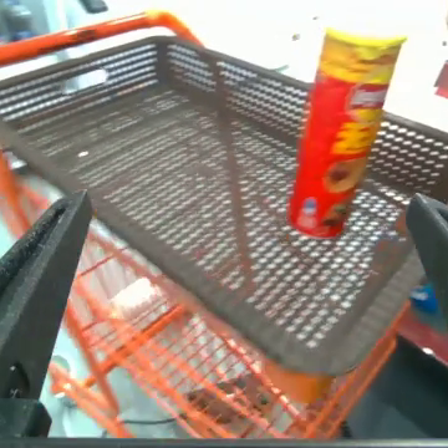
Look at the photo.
width (the can) (millimetres): 60
farther from lens, the can or the basket: basket
